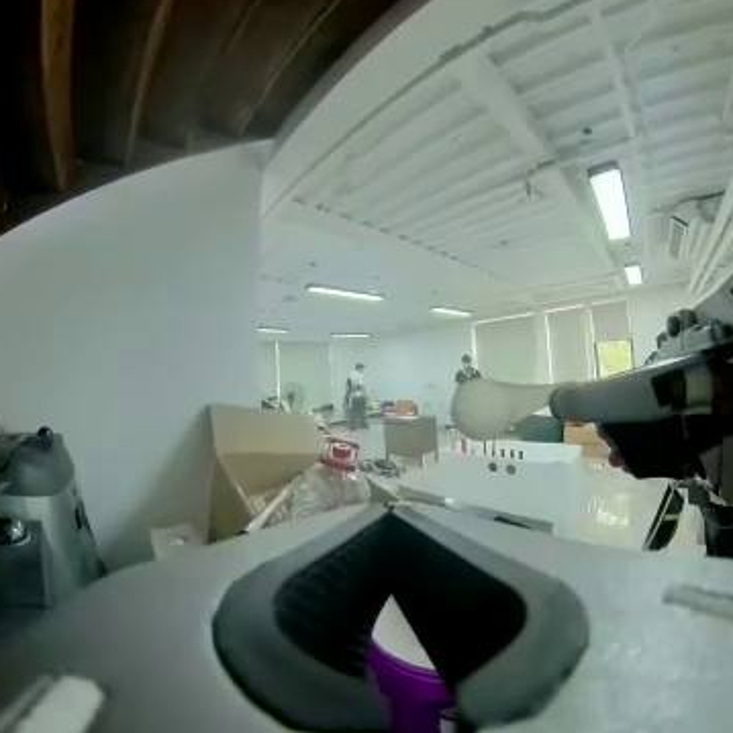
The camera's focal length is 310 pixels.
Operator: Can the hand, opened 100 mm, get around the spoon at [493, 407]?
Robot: yes
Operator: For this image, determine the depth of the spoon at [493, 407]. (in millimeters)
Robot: 216 mm
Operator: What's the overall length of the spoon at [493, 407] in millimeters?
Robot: 60 mm
